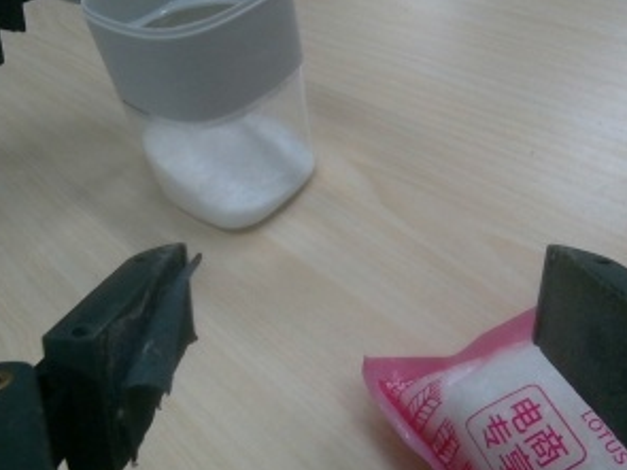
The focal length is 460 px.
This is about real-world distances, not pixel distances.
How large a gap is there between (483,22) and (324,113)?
168 millimetres

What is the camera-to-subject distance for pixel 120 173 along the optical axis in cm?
27.6

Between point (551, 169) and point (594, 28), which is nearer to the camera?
point (551, 169)

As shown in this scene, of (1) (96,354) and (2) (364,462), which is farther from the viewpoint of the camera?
(2) (364,462)

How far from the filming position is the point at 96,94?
13.44 inches

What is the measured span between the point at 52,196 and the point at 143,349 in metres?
0.23

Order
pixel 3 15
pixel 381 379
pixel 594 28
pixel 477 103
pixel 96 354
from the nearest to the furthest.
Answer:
pixel 96 354, pixel 381 379, pixel 3 15, pixel 477 103, pixel 594 28

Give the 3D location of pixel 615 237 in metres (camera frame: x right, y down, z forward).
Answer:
(0.138, 0.001, 0.208)

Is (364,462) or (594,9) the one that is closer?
(364,462)

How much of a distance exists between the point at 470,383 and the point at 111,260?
17.6cm

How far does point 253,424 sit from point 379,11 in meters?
0.35

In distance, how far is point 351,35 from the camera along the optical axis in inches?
14.41

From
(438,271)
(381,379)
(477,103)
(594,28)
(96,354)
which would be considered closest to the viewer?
(96,354)

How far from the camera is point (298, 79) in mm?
207

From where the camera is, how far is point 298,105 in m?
0.22

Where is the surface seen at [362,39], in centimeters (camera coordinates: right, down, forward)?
(3.8, -15.2, 35.9)

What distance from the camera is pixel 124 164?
28.2 centimetres

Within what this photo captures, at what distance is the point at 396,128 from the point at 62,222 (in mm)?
197

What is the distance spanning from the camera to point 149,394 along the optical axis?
0.237 ft

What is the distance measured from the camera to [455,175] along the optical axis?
24.5 cm

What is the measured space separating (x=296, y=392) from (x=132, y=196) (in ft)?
0.50

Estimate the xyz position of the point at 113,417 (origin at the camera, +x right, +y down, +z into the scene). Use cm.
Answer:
(-2.8, 2.6, 6.6)

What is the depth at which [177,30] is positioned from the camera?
6.19 inches
